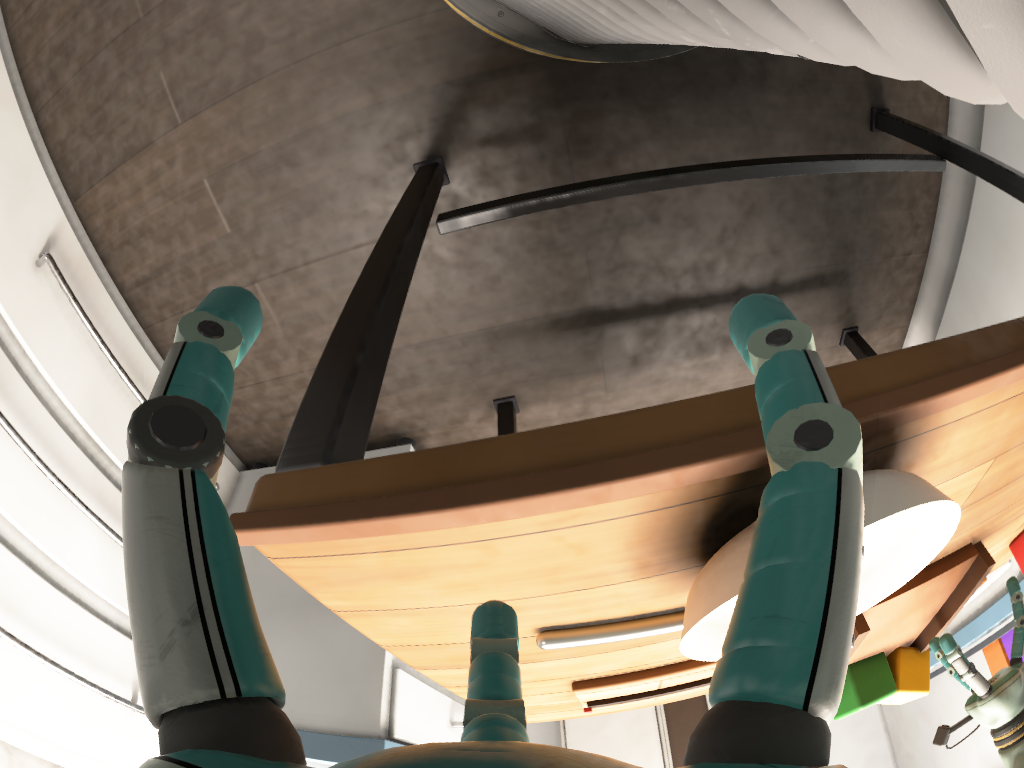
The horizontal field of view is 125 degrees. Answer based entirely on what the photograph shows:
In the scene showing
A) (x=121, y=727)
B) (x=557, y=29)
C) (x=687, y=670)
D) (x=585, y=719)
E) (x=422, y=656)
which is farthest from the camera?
(x=585, y=719)

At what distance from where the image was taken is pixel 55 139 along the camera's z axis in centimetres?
64.3

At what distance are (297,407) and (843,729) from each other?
4738 mm

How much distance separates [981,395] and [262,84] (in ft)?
3.590

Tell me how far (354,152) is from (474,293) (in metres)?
0.407

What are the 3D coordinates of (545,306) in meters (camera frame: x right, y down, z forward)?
(0.077, -0.178, 1.065)

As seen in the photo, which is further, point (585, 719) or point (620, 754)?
point (585, 719)

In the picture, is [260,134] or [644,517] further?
[260,134]

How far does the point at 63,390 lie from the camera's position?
720mm

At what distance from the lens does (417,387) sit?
120.8 centimetres

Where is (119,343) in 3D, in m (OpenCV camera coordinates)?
(-1.022, -0.105, 0.917)

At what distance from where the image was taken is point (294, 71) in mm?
686

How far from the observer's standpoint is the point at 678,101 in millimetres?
760

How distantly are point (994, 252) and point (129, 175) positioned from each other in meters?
2.075

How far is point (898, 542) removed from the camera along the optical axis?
0.727 ft

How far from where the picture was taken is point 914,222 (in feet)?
2.928

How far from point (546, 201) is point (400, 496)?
0.547 m

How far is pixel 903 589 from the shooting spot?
0.361 metres

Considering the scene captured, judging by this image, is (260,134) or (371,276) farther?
(260,134)

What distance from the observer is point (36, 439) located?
62.4 centimetres

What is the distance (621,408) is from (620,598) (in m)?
1.027

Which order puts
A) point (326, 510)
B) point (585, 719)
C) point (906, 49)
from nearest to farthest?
point (906, 49)
point (326, 510)
point (585, 719)

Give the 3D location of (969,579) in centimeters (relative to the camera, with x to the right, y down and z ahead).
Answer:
(58.2, 24.9, 35.3)
